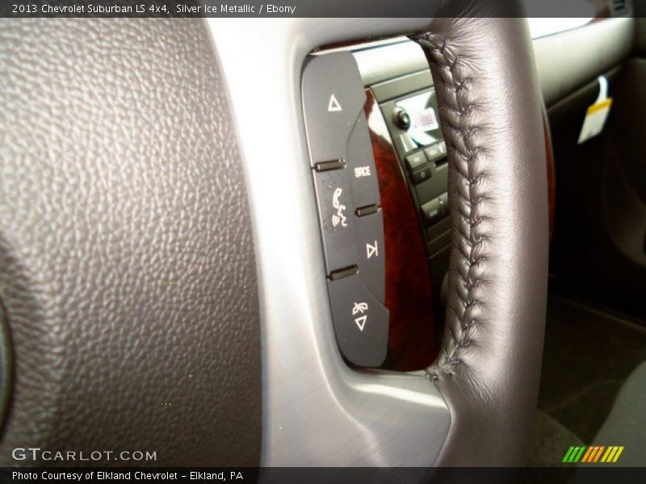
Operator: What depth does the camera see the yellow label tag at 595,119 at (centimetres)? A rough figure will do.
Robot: 89
